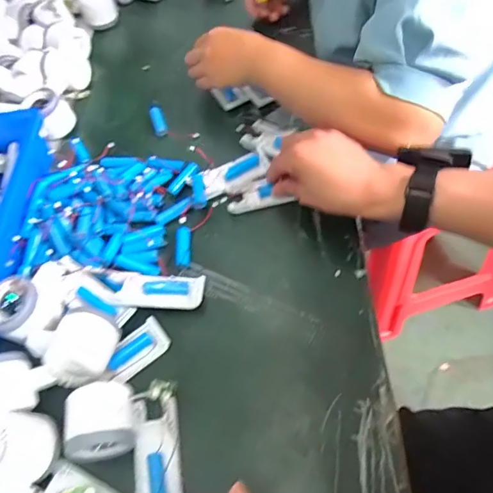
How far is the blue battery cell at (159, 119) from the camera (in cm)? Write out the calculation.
Opposite edges: (153, 105), (163, 136)
Physical size ≈ 4.7 cm
Size in pixels = √((163 - 153)² + (136 - 105)²) = 33 px
Focal length ≈ 450 px
Distance from the camera = focal length · physical size / size in pixels = 450 · 4.7 / 33 = 64.1 cm
